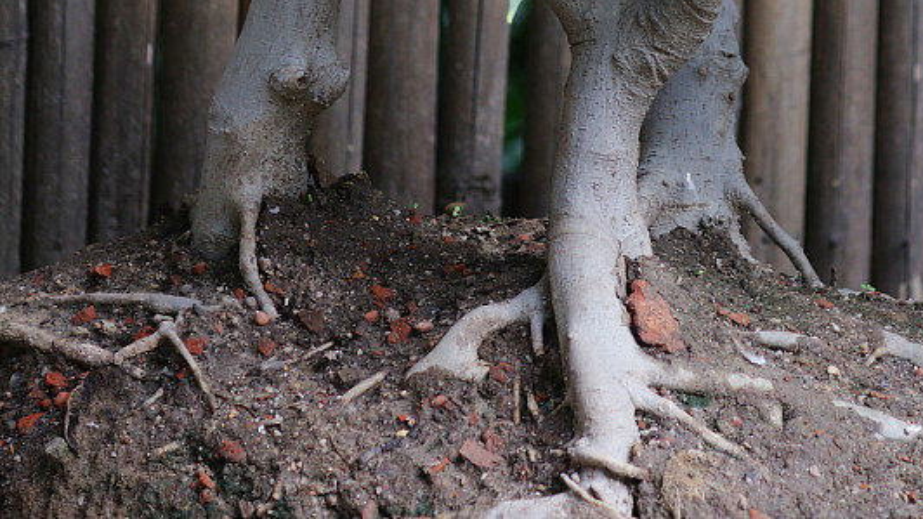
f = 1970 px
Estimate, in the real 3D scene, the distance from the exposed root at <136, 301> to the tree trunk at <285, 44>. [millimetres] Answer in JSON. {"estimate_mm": 123}
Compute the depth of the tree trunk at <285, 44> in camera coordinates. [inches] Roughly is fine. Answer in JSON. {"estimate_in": 33}
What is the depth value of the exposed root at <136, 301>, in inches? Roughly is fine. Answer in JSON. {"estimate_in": 32}
